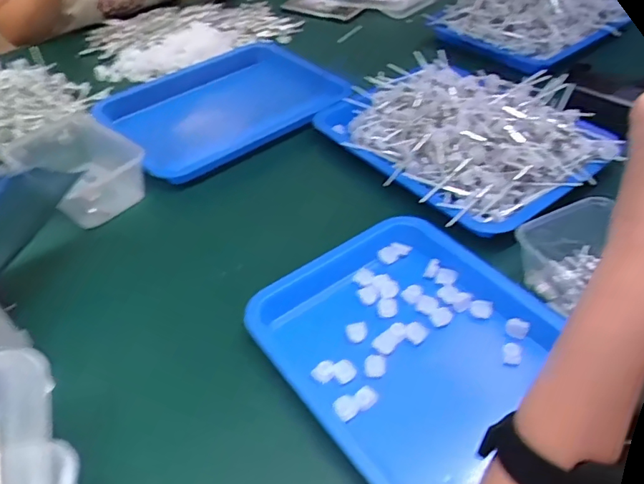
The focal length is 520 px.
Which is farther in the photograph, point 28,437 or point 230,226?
point 230,226

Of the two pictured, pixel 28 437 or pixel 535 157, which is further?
pixel 535 157

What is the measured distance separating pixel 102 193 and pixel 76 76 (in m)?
0.511

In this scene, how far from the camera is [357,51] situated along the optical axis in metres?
1.088

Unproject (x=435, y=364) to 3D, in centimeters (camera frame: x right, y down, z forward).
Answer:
(10.2, 10.9, 46.6)

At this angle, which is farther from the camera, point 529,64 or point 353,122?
point 529,64

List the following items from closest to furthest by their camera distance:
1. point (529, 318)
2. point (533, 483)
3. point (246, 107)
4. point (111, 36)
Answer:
point (533, 483), point (529, 318), point (246, 107), point (111, 36)

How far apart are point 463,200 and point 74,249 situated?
45.9 centimetres

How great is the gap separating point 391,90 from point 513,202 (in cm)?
27.2

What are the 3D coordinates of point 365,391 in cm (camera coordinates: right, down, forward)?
(3.7, 12.8, 44.5)

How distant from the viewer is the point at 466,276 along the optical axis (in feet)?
1.712

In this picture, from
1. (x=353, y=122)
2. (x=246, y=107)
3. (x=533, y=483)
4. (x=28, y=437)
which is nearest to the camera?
(x=533, y=483)

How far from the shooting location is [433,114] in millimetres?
645

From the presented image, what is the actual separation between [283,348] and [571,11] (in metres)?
0.821

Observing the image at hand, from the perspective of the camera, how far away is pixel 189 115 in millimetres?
862

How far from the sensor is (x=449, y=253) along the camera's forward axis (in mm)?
541

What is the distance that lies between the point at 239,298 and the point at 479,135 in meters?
0.385

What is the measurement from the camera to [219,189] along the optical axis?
2.323 ft

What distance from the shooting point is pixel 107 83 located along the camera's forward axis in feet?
2.997

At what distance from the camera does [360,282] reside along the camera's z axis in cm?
53.5

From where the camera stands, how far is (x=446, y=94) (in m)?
0.645

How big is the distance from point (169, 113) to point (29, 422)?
1.969 ft

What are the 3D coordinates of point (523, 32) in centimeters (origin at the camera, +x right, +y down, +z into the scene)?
(34.1, -35.4, 88.1)
